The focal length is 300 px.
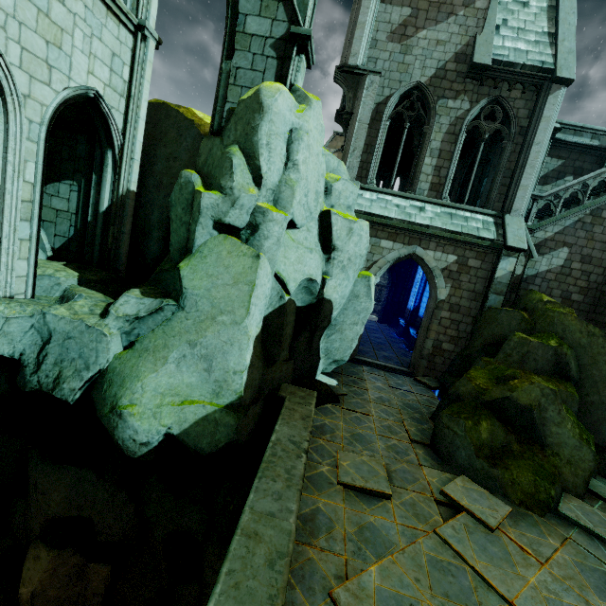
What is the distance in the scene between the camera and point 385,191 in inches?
509

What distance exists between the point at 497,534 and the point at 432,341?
822 cm

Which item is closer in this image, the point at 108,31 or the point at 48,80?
the point at 48,80

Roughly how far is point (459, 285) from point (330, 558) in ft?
36.6

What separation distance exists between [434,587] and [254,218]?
7133 millimetres

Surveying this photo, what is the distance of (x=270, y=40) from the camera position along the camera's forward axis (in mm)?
7793

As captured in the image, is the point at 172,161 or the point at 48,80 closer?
the point at 48,80

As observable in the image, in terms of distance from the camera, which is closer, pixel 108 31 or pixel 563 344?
pixel 108 31

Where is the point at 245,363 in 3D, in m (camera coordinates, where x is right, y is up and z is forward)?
(-1.19, -1.25, 6.30)

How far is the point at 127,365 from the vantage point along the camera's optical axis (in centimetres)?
631

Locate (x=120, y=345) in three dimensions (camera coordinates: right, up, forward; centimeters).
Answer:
(-402, -93, 668)

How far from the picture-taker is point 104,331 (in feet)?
21.0

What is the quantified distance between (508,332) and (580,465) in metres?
4.92

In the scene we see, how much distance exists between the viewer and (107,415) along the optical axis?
19.6 ft

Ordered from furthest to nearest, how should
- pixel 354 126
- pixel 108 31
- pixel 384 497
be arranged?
pixel 354 126 → pixel 108 31 → pixel 384 497

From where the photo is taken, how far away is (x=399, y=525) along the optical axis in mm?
5297

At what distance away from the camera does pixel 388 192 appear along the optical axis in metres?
12.9

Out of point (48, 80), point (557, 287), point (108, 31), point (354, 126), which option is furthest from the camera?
point (557, 287)

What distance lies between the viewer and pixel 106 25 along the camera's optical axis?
741 centimetres

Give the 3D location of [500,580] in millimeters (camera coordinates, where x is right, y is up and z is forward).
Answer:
(2968, -4178, 4555)

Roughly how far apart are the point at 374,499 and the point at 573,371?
8.01 m

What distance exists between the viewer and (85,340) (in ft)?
21.1

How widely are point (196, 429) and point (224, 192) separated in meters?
4.99
